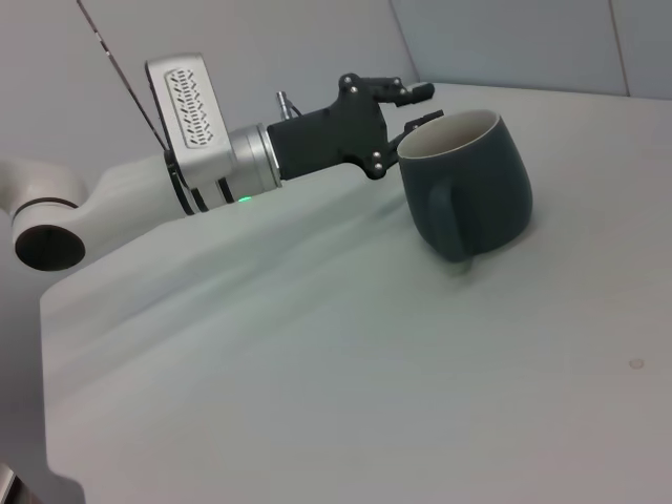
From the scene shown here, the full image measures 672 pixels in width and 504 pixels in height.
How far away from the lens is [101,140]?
0.788 meters

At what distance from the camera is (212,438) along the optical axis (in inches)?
16.70

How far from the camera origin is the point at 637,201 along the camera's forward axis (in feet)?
1.515

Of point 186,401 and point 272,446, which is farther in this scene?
point 186,401

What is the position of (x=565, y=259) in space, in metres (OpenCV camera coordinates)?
(0.152, 0.004, 0.436)

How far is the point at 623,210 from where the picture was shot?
0.460 m

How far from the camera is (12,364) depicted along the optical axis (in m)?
0.818

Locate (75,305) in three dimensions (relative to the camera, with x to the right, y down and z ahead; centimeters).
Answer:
(-30.3, 5.8, 72.5)

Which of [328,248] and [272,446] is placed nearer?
[272,446]

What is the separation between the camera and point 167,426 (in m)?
0.455

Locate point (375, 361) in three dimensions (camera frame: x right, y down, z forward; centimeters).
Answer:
(2.1, 7.2, 42.4)

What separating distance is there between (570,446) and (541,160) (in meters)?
0.329

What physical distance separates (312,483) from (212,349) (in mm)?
197

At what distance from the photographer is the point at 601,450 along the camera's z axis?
0.989 feet

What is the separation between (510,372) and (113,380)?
0.342 m

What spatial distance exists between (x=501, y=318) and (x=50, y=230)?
1.091 feet

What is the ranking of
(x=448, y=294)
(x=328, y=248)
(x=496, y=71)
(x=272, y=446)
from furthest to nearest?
(x=496, y=71)
(x=328, y=248)
(x=448, y=294)
(x=272, y=446)

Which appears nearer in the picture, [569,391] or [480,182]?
[569,391]

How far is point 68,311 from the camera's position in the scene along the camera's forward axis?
2.350 ft

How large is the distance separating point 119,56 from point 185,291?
319mm

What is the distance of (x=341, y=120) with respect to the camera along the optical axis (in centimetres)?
52.4

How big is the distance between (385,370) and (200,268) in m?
0.325

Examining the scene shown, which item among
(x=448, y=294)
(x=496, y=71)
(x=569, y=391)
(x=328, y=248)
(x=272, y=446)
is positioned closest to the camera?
(x=569, y=391)
